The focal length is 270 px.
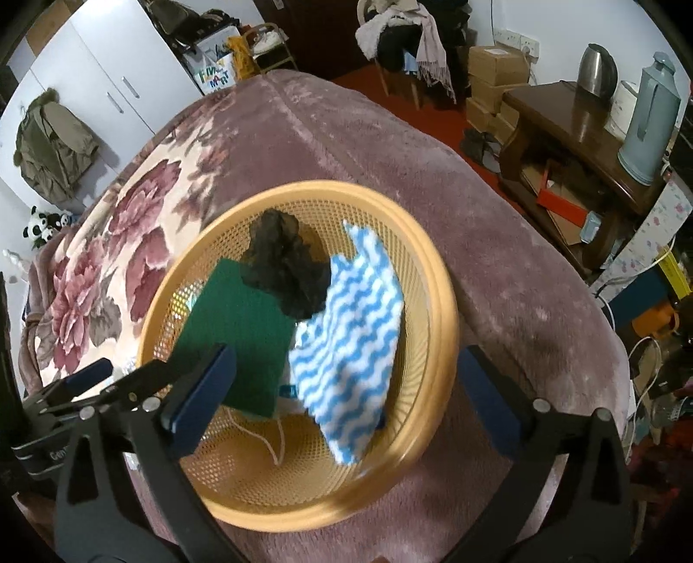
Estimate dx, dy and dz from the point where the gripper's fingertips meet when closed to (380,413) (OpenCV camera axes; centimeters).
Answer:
(2.5, 5.6, 3.3)

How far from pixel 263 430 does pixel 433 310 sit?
200mm

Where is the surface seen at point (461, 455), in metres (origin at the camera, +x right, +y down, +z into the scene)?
(0.094, 0.142, 0.160)

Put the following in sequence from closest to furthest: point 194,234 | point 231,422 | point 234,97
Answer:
point 231,422 < point 194,234 < point 234,97

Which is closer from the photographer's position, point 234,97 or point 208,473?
point 208,473

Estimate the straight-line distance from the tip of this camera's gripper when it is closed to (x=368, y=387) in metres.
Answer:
0.058

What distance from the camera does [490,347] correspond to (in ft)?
0.666

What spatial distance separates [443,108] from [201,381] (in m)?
1.637

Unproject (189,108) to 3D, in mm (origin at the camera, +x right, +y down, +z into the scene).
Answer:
(-682, -746, 872)

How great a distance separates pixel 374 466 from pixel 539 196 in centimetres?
97.5

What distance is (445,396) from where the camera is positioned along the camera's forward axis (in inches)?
4.24

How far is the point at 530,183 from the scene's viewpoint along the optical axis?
75.8 cm

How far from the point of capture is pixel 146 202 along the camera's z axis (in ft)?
2.054

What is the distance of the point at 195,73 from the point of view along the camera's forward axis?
3.617ft

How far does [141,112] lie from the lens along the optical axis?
3.429ft

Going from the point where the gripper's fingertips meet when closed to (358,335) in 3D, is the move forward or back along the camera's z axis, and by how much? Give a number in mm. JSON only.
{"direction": "forward", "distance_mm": 58}

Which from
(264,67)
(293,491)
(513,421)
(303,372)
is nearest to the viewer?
(513,421)

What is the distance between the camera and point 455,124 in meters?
1.153

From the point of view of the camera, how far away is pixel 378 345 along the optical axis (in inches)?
7.37

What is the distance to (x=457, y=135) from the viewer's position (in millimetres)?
1112

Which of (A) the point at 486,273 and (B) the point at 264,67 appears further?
(B) the point at 264,67

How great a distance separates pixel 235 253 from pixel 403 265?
0.178m

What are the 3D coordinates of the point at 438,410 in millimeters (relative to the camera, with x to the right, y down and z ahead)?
(44, 61, 105)

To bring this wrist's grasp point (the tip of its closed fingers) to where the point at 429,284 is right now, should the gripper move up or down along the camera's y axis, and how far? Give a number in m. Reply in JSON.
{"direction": "up", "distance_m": 0.032}

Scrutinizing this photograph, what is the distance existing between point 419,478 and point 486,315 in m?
0.156

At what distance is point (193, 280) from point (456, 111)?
5.006 ft

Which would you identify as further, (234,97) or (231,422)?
(234,97)
